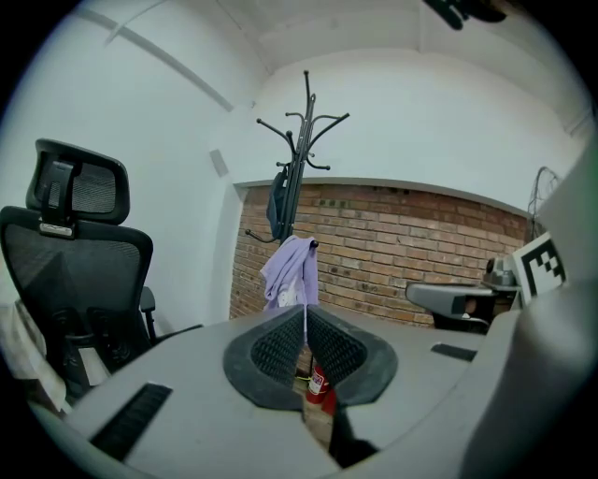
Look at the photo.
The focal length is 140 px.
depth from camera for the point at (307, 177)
About 79.4 cm.

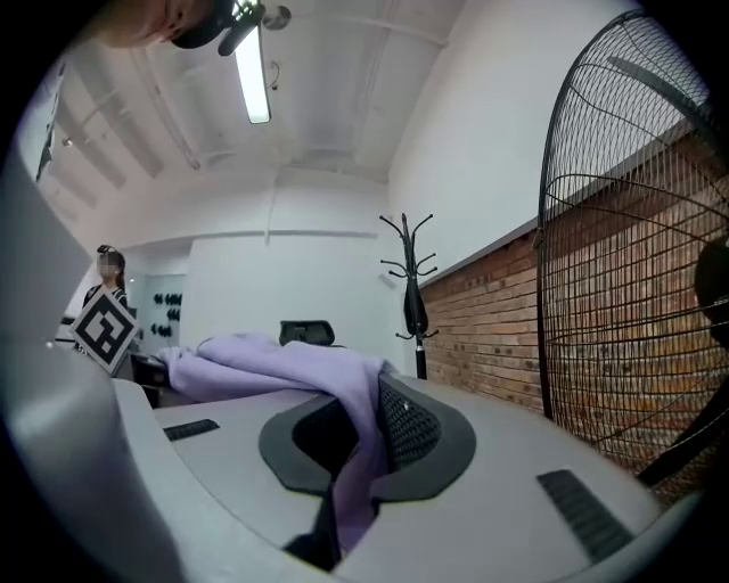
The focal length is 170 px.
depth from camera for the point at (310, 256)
About 172.5 cm.

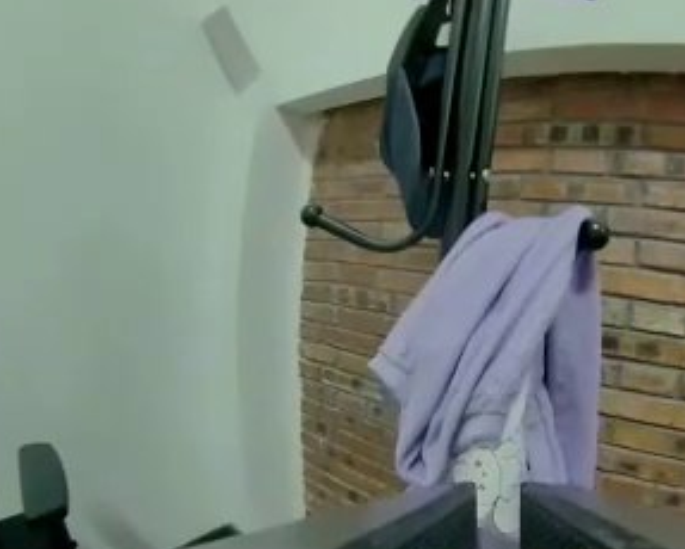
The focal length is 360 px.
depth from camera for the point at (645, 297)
About 47.5 cm.

